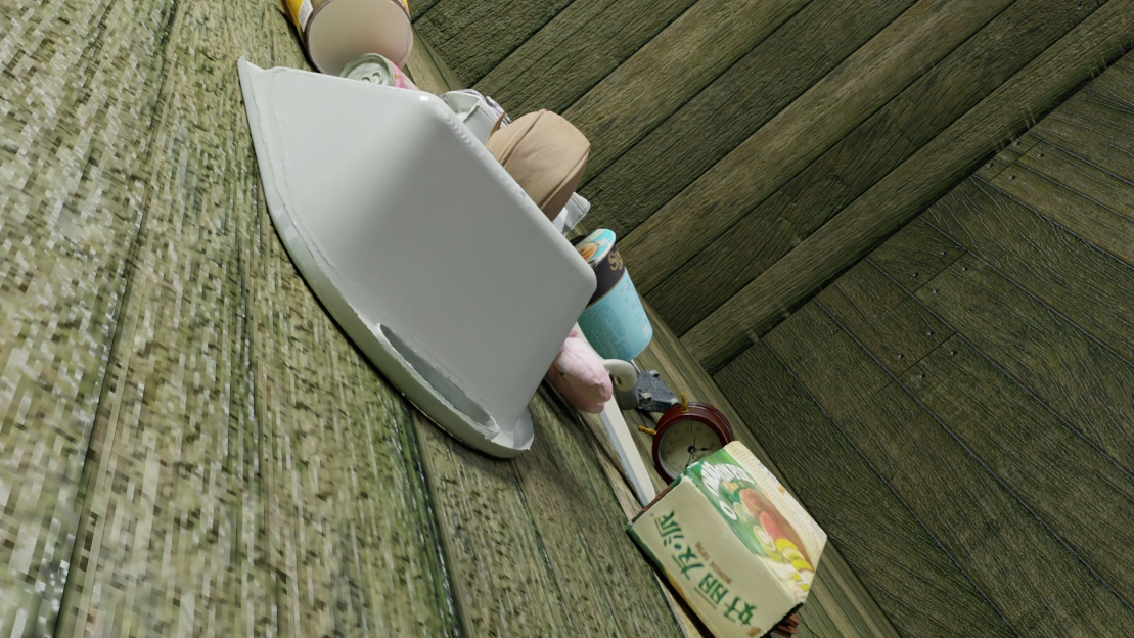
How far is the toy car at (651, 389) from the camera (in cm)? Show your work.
Endpoints: (614, 395), (676, 395)
Actual size: about 7.4 cm
Size in pixels = 676 - 614 = 62 px
Focal length: about 940 px
Distance from the camera = focal length * actual size / size in pixels = 940 * 7.4 / 62 = 112.2 cm
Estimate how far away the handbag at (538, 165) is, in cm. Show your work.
Endpoints: (497, 129), (565, 207)
Actual size: about 9.8 cm
Size in pixels = sqrt((565 - 497)^2 + (207 - 129)^2) = 103 px
Distance from the camera = focal length * actual size / size in pixels = 940 * 9.8 / 103 = 89.4 cm
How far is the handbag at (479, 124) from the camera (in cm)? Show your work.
Endpoints: (453, 90), (578, 224)
Actual size: about 22.4 cm
Size in pixels = sqrt((578 - 453)^2 + (224 - 90)^2) = 183 px
Distance from the camera = focal length * actual size / size in pixels = 940 * 22.4 / 183 = 115.1 cm
